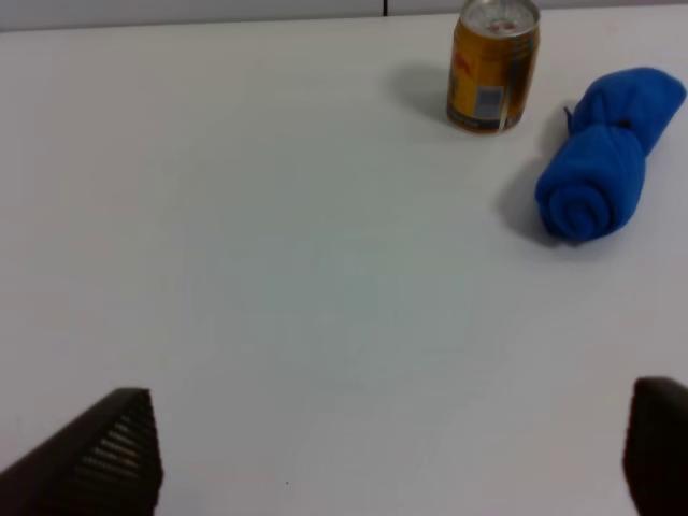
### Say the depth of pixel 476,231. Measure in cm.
48.4 centimetres

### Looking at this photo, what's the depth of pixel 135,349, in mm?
422 millimetres

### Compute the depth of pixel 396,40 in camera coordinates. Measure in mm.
639 millimetres

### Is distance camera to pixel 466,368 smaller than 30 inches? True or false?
true

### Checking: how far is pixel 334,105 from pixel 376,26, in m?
0.130 metres

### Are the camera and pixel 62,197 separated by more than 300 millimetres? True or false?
true

